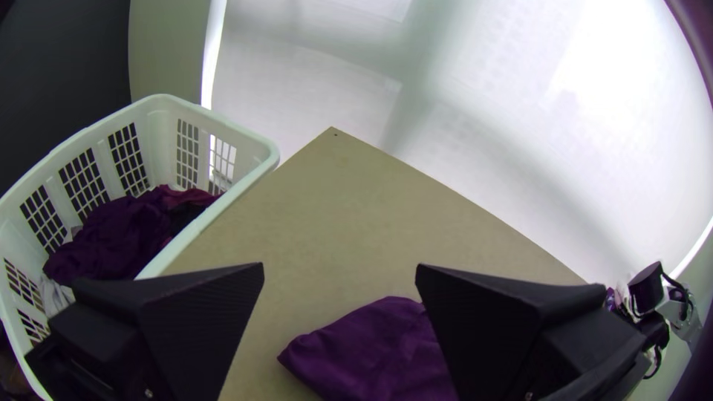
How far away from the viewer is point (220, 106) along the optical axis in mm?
681

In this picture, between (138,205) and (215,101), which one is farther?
(215,101)

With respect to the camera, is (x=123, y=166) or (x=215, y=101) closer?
(x=123, y=166)

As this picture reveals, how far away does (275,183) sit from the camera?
363mm

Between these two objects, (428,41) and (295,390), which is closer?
(295,390)

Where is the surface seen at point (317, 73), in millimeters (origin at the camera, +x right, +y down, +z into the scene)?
(-48, -301, 527)

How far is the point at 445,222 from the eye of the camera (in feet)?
1.349

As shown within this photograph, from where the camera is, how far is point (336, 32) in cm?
45.2

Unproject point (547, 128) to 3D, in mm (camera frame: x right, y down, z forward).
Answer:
(450, -166, 395)

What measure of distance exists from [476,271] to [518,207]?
30.9 cm

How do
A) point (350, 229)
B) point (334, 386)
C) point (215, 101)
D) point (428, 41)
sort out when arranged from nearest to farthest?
point (334, 386) → point (350, 229) → point (428, 41) → point (215, 101)

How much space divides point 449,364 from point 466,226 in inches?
15.69

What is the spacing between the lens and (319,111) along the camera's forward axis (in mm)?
588

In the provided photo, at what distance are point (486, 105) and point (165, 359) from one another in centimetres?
58.3

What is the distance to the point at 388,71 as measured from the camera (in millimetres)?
479

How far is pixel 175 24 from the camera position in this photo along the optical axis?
515 millimetres

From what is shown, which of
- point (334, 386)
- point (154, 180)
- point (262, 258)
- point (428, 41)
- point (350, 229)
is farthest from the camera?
point (154, 180)

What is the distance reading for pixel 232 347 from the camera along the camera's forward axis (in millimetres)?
76

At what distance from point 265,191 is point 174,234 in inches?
12.20

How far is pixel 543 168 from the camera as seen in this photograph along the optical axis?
447 millimetres

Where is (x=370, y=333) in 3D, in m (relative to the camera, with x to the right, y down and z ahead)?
(0.029, 0.115, 0.209)

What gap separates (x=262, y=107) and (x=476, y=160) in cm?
55.5

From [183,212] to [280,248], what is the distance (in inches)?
15.99
